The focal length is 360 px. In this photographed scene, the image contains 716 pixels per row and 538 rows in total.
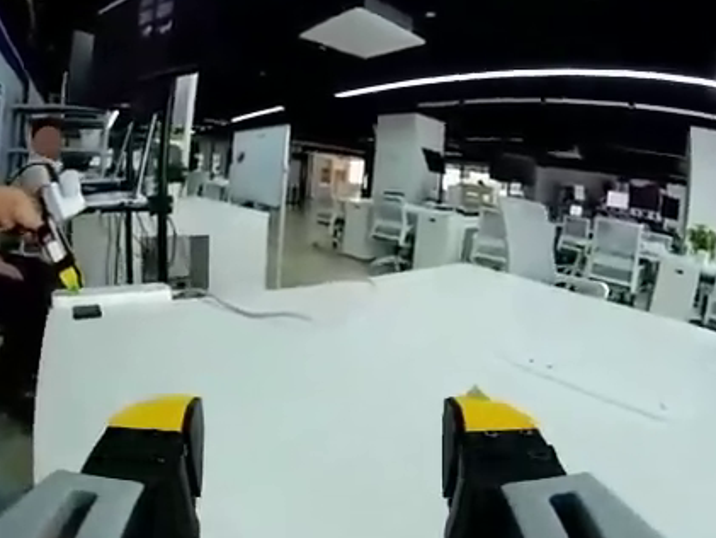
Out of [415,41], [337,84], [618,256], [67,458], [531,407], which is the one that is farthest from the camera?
[337,84]

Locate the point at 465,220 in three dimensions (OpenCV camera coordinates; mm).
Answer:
(1199, -521, 3846)

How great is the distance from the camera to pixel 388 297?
75.7cm

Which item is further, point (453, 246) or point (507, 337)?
point (453, 246)

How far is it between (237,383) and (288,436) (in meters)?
0.10

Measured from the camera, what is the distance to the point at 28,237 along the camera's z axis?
1.326 feet

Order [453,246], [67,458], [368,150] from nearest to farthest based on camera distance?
[67,458] < [453,246] < [368,150]

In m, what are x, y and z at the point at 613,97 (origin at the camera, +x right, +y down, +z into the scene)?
(3.684, -2.258, 3.664)

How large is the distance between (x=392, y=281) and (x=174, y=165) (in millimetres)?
2805

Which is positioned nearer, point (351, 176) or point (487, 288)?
point (487, 288)

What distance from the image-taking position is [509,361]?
0.50m

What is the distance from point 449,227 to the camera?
364.5 cm

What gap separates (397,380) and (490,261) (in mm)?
3239

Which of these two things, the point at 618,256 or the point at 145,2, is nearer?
the point at 145,2

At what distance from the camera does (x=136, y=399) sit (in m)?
0.30

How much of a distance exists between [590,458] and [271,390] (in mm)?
359

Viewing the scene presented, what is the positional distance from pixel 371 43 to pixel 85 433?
12.852 feet

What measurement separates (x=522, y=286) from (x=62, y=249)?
3.535 feet

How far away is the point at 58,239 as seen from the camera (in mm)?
431

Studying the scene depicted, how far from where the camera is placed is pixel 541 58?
3.23m

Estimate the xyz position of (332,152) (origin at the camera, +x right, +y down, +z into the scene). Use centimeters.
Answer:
(-36.4, -172.8, 511.7)

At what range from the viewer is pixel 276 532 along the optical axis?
0.20 meters

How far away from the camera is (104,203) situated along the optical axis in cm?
81.2
